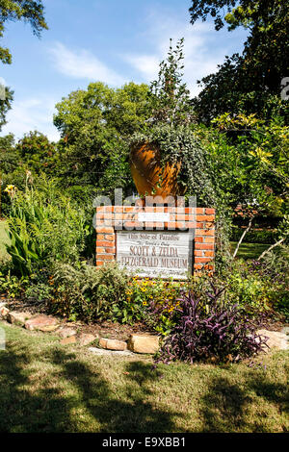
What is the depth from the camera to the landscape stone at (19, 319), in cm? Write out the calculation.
Edges: (7, 315), (31, 317)
Physical size across the view ≈ 30.2 cm
Size in pixels = √((31 − 7)² + (317 − 315)²) = 24 px
Focal length ≈ 320 px
Depth = focal length × physical size / size in pixels = 320 × 30.2 / 24 = 402.7 cm
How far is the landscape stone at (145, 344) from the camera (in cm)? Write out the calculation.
Edges: (127, 343), (159, 344)
Physical size across the view ≈ 31.4 cm
Size in pixels = √((159 − 127)² + (344 − 343)²) = 32 px
Depth = focal length × physical size / size in pixels = 320 × 31.4 / 32 = 314.0 cm
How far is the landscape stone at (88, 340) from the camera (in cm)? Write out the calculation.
Edges: (78, 338), (96, 338)
Physical size across the view ≈ 19.9 cm
Size in pixels = 96 − 78 = 18 px
Depth = focal length × physical size / size in pixels = 320 × 19.9 / 18 = 353.8 cm
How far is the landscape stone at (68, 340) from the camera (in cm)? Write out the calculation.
Edges: (60, 341), (76, 339)
Physical size across the view ≈ 17.4 cm
Size in pixels = √((76 − 60)² + (341 − 339)²) = 16 px
Depth = focal length × physical size / size in pixels = 320 × 17.4 / 16 = 348.0 cm
